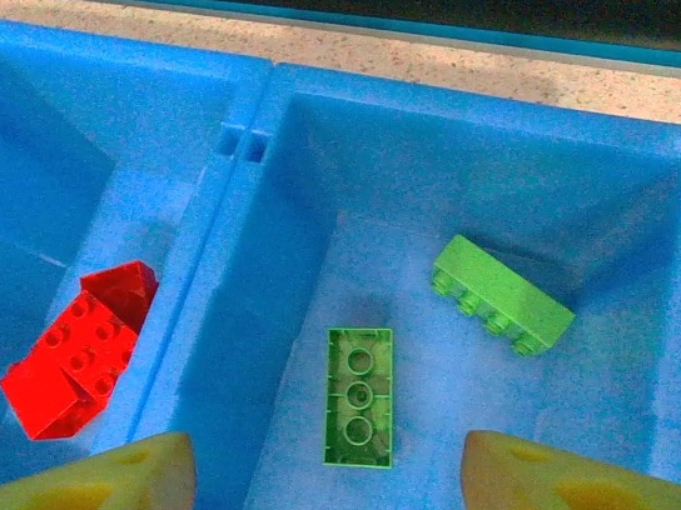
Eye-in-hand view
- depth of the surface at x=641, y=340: 15.5 cm
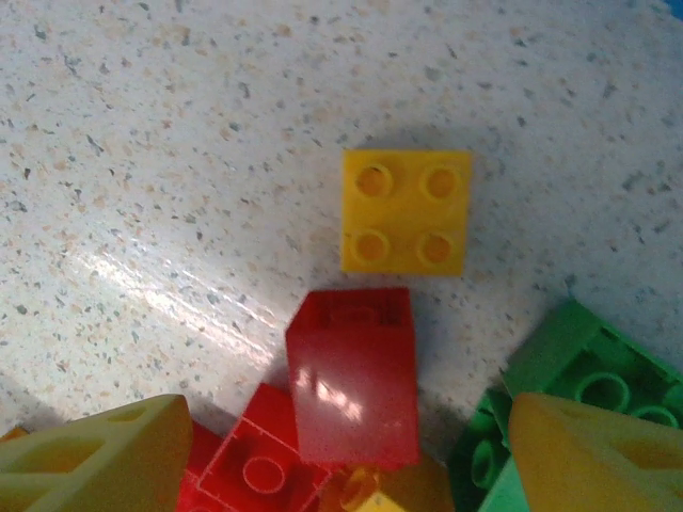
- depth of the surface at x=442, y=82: 11.3 cm
